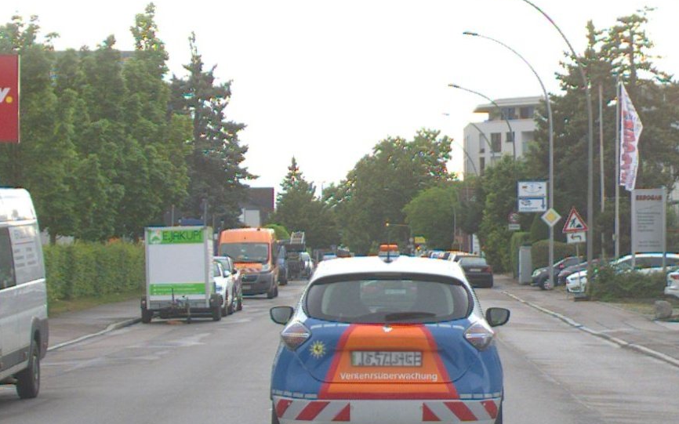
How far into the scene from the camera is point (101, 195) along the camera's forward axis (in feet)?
250

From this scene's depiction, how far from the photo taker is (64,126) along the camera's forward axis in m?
68.9

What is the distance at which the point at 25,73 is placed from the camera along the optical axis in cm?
6229

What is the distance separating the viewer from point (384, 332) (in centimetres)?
1874

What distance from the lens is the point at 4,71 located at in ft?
204

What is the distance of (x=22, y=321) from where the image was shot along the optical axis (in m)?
29.0

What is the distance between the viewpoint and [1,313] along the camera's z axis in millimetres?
27934
